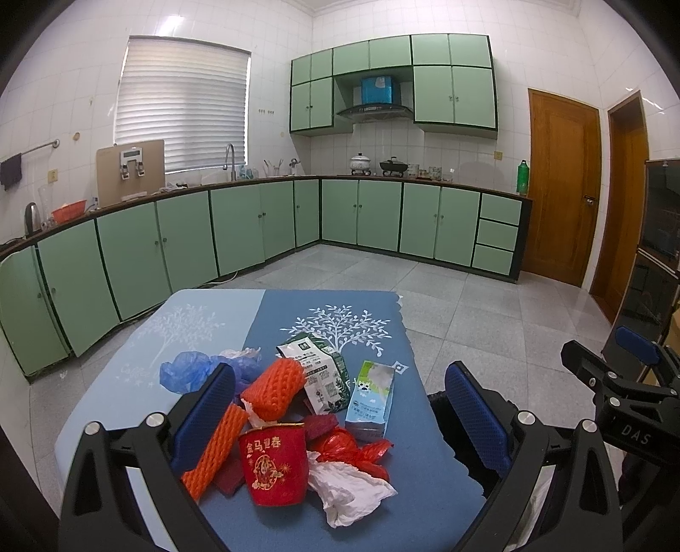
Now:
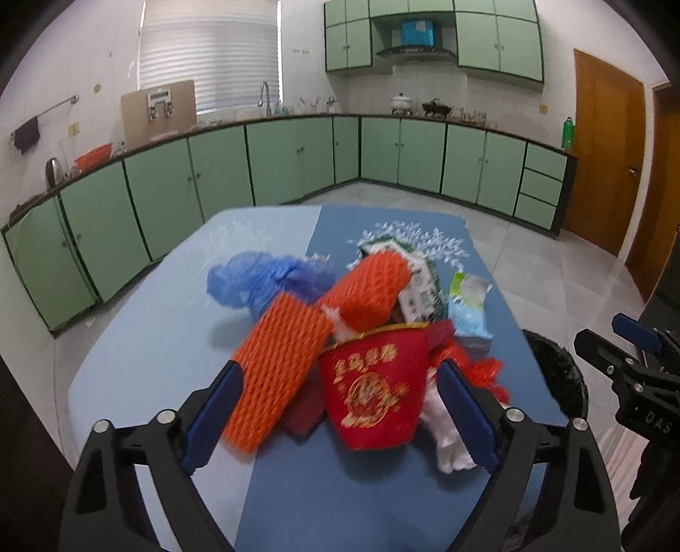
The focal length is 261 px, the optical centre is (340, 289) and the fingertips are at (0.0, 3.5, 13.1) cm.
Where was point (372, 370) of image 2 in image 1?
[266, 453]
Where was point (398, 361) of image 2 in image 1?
[282, 449]
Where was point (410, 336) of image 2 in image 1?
[291, 432]
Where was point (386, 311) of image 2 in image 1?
[279, 410]
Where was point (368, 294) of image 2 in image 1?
[266, 397]
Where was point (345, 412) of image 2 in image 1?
[254, 479]
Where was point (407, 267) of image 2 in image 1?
[304, 370]
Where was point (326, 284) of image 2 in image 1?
[252, 377]
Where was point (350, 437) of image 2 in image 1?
[256, 496]
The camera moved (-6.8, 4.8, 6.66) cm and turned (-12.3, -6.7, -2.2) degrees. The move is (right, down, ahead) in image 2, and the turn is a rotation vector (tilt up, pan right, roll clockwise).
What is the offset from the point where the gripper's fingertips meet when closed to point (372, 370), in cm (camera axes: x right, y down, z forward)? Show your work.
In image 1: (266, 453)
Lens distortion: too large to triangulate
Depth ≈ 16.3 cm
Right of the camera ≈ 2.1 cm
Down from the camera ≈ 5.3 cm
Offset = (right, down, depth) - fingertips = (2.1, 5.3, 16.3) - (0.0, 3.5, 13.1) = (2.1, 1.8, 3.2) cm
If I closed now, would that point be between the fingertips? no
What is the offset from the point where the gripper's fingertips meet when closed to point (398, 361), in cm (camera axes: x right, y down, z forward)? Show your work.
In image 1: (282, 449)
Lens distortion: too large to triangulate
Depth ≈ 15.7 cm
Right of the camera ≈ 3.7 cm
Down from the camera ≈ 4.5 cm
Offset = (right, down, depth) - fingertips = (3.7, 4.5, 15.7) - (0.0, 3.5, 13.1) = (3.7, 1.0, 2.6) cm
If I closed now, would that point be between the fingertips? no
